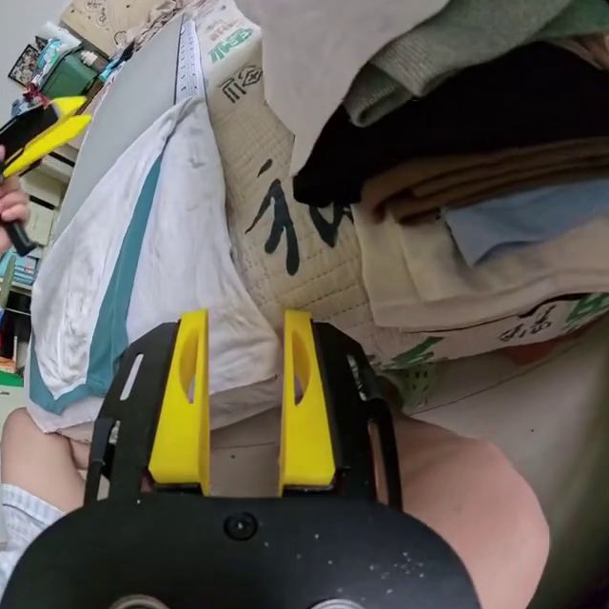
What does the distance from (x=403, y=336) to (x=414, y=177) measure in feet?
0.394

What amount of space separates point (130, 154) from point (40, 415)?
1.783ft

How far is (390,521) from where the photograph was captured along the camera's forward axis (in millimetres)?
46

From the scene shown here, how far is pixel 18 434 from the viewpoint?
0.295 m

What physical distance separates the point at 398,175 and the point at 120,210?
352mm

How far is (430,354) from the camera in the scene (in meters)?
0.247

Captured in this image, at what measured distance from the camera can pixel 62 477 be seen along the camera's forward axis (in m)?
0.313

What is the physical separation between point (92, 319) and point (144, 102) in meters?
0.511

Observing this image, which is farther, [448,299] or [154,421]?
[448,299]

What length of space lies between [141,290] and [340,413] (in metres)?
0.243

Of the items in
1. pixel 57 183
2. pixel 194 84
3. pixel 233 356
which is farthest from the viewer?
pixel 57 183

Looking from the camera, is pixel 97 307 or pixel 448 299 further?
pixel 97 307

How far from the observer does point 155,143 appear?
1.002 ft

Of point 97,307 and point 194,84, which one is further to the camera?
point 194,84

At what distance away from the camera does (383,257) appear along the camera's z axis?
6.75 inches

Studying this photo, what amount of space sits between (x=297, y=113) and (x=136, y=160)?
1.067ft

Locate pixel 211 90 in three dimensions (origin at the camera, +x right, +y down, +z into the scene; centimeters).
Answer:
(-12.2, -33.3, 32.1)

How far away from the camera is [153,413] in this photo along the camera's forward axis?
64 mm

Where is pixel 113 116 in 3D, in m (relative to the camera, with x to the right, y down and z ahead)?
(-0.505, -0.560, 0.524)

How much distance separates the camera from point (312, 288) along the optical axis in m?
0.197

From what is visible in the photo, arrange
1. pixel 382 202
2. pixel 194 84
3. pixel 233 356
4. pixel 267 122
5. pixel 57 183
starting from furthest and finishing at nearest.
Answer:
pixel 57 183, pixel 194 84, pixel 267 122, pixel 233 356, pixel 382 202

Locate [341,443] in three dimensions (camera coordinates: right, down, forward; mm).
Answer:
(11, 37, 67)

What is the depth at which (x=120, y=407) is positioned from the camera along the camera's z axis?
0.206ft
